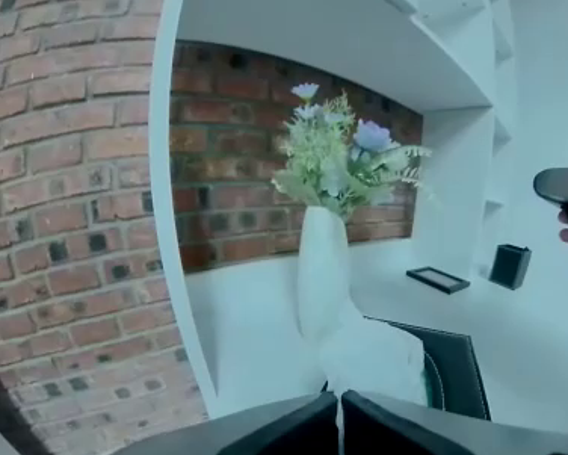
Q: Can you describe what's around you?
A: I'm facing a built-in shelf unit against a brick wall, with a tall vase of flowers standing in front of me. To the right of it are a flat, dark-framed item and a small black box-like object, with a larger dark item behind the base of the vase. At the right edge, someone's fingers are holding a dark, rounded object.
Q: Along the viewing direction, how far away is the box @ (x=458, y=372)?
A: 5.0 in
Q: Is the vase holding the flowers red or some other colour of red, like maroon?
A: White
Q: Using depth, how far is the spot at pixel (x=369, y=108) from the box @ (x=458, y=372)?
A: 27.5 in
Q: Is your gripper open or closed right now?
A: Closed, or very nearly so
